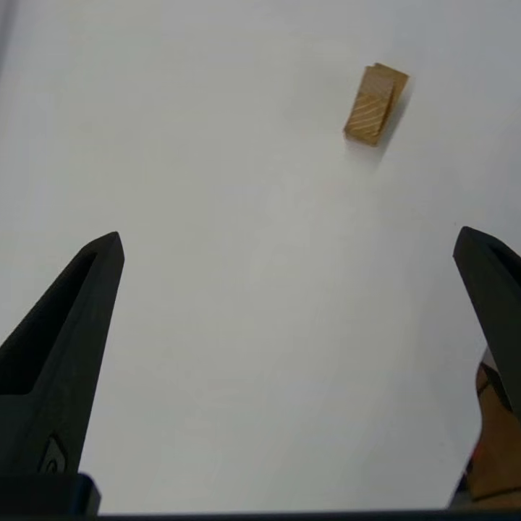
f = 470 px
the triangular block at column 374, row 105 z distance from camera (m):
0.383
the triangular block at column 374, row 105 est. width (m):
0.032
